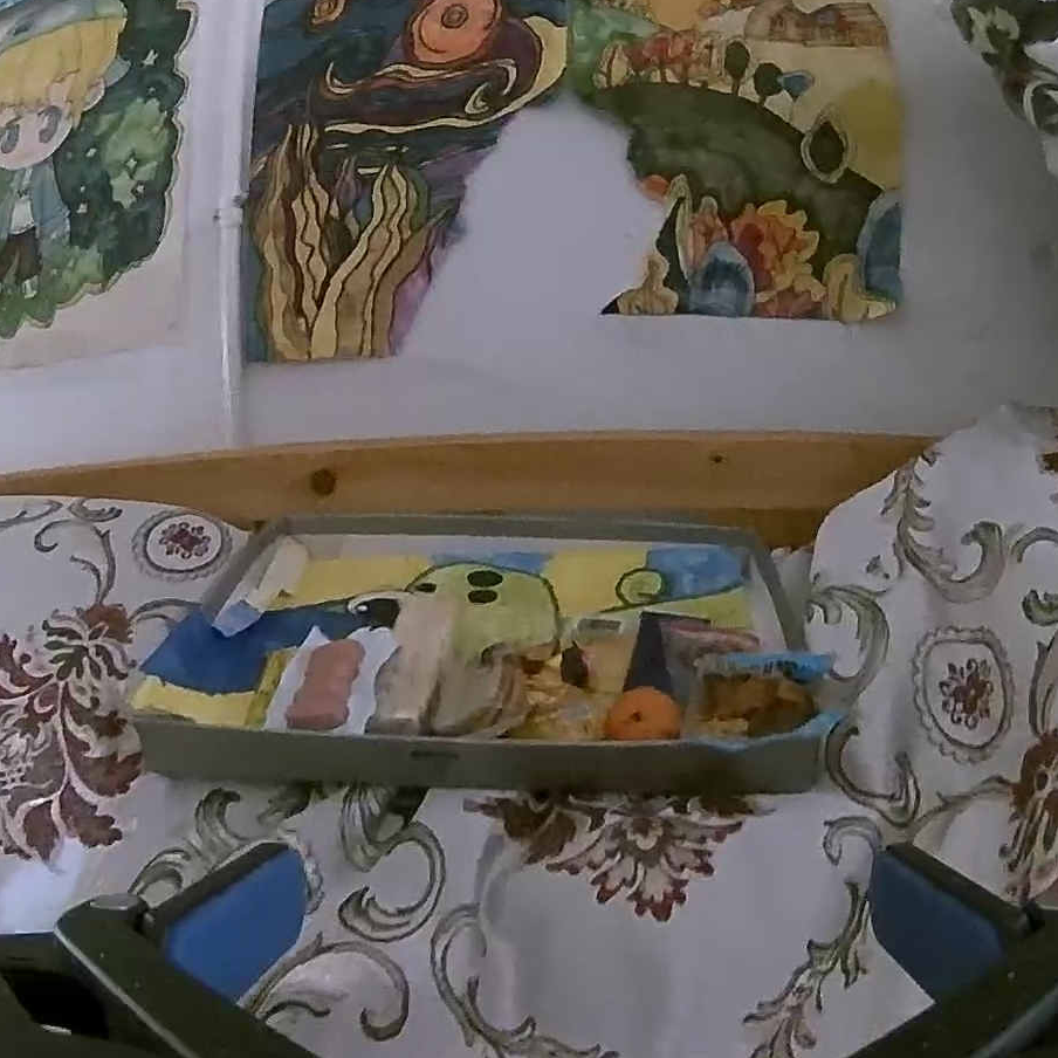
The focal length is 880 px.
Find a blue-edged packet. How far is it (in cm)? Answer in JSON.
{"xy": [760, 695], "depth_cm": 41.9}
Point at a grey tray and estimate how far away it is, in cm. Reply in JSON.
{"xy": [485, 765], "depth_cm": 41.3}
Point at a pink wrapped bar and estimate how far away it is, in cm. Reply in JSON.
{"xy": [323, 686], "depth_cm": 44.4}
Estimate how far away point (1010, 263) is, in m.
0.618
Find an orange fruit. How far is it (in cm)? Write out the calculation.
Position in the image: (643, 713)
Endpoints: (605, 714), (681, 714)
Span in the image = 681 − 605 = 76 px
True span ≈ 3.6 cm
Distance from the camera = focal length × true span ÷ span in the image = 880 × 3.6 ÷ 76 = 41.7 cm
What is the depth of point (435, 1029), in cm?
32.9
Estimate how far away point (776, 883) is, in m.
0.363
